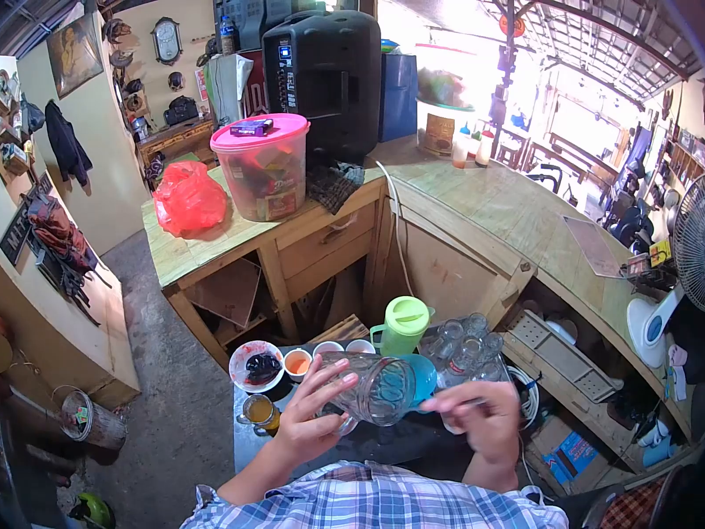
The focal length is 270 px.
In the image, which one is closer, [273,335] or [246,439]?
[246,439]

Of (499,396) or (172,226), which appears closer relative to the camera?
(499,396)

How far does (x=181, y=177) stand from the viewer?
71.8cm

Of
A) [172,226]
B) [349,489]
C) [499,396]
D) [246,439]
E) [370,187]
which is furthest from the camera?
[370,187]

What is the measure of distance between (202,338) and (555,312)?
48.85 inches

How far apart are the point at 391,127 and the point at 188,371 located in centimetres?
185.0

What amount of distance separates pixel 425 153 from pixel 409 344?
0.806 m

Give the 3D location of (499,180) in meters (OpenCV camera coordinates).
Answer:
(0.604, -0.336, 0.955)

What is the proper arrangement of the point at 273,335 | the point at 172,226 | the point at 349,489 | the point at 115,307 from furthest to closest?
the point at 115,307 > the point at 273,335 > the point at 172,226 > the point at 349,489

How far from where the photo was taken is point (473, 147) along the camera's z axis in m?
0.976

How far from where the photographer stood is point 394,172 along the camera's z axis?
3.021 ft

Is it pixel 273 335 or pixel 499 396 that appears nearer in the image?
pixel 499 396

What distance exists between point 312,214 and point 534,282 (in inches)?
33.63

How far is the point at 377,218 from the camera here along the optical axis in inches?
41.14

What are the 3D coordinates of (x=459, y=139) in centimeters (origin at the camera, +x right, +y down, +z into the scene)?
(43.6, -49.6, 95.0)

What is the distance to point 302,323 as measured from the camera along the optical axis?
3.846ft

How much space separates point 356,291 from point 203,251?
90.7 cm

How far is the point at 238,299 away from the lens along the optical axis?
32.28 inches

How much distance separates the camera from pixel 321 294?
1.137 metres

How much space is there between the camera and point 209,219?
71.0cm

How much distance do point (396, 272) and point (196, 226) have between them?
0.809m

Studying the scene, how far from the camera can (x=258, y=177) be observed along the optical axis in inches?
23.92

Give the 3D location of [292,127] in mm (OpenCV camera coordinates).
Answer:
(-151, -352, 625)
